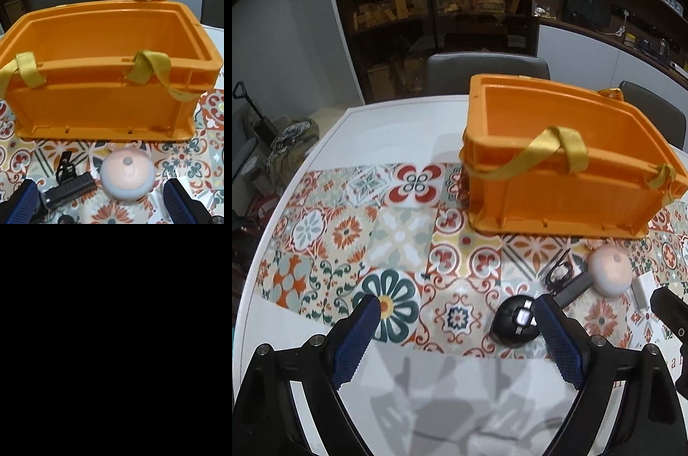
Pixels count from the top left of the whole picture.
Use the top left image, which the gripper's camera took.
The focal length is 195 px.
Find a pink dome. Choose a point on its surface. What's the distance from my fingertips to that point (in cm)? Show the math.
Where the fingertips would meet: pixel (101, 184), depth ≈ 12.9 cm
Pink dome: pixel (127, 175), depth ≈ 22.9 cm
Forward = object depth − fingertip depth = 22.9 − 12.9 = 10.0 cm
Right of the fingertips ≈ 3.1 cm
Down from the fingertips ≈ 1.7 cm
Distance = √(forward² + right² + down²) = √(10.0² + 3.1² + 1.7²) = 10.6 cm
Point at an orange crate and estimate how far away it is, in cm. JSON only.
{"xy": [103, 100], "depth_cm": 22.9}
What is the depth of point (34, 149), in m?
0.306
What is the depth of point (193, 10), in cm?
77.4
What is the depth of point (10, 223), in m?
0.075
